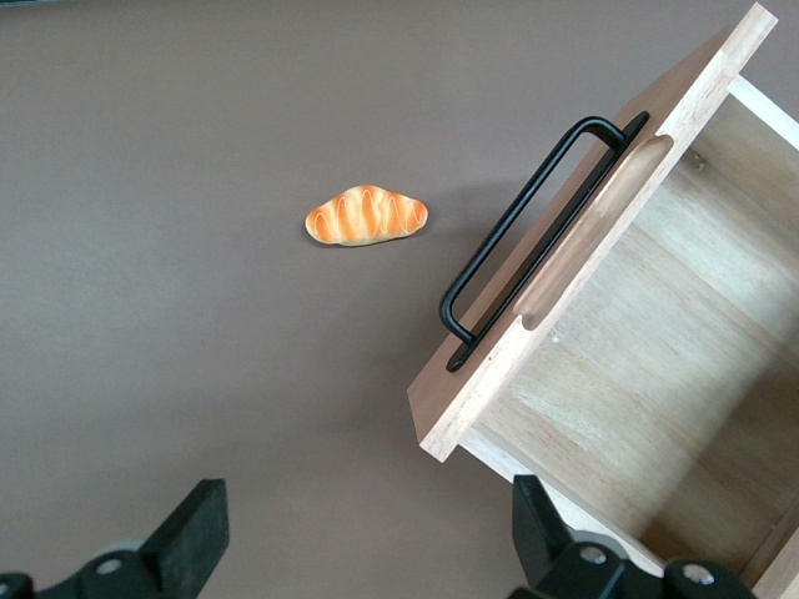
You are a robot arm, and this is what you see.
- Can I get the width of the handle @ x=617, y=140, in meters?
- About 0.037 meters.
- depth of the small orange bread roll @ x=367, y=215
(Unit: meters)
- About 0.527 meters.
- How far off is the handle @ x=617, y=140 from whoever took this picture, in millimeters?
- About 301 millimeters.
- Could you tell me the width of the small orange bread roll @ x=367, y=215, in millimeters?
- About 62 millimeters.
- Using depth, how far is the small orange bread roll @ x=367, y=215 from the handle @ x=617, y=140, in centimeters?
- About 28.4 centimeters.
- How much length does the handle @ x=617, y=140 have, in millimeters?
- About 163 millimeters.
